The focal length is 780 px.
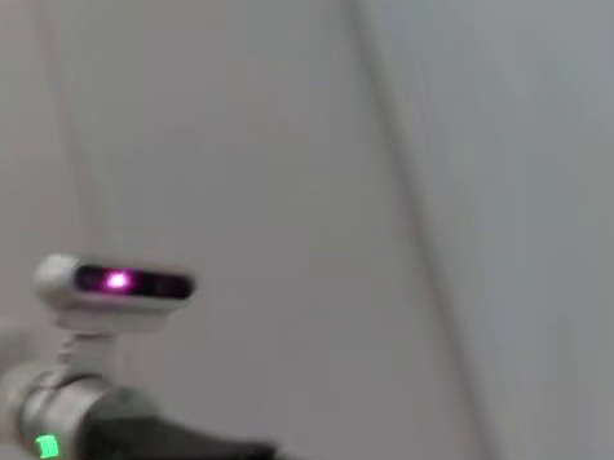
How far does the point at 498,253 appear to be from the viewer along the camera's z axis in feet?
2.712

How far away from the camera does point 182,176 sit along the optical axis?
0.880 m

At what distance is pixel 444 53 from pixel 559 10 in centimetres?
17.2

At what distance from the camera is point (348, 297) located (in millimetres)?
929

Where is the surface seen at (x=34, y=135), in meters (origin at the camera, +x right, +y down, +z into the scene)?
(-0.291, -0.102, 0.841)

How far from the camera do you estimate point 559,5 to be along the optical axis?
0.701 m

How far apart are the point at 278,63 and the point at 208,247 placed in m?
0.247

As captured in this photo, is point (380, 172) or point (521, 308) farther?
point (380, 172)

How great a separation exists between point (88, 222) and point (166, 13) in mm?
265

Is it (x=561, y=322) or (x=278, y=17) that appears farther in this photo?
(x=278, y=17)

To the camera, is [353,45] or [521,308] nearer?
[521,308]

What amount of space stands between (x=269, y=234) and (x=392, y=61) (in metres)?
0.263

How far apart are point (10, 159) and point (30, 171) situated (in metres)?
0.023

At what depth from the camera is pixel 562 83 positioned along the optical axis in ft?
2.325

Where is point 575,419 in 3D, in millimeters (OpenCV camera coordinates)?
(259, 182, 763)

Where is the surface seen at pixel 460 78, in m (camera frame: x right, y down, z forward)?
(0.165, -0.163, 0.836)

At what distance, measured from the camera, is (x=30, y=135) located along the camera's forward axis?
0.840 m

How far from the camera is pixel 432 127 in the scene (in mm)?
897

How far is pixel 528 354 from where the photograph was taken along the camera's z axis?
0.810 m

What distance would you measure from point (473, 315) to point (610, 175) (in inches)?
10.41

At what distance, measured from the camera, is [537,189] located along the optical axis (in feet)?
2.486
